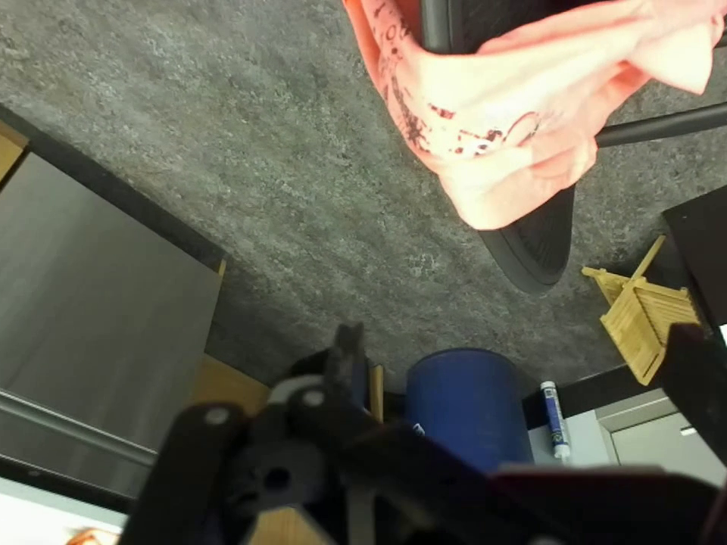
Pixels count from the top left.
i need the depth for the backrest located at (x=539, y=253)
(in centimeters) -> Looks like 51.3 cm.
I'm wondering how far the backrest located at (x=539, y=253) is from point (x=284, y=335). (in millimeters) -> It's about 1920 mm.
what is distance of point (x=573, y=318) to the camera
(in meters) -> About 2.167 m.
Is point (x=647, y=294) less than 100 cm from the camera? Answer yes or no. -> no
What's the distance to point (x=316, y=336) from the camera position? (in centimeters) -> 234.1 cm from the camera.
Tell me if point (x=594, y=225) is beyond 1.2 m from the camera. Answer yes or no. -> yes
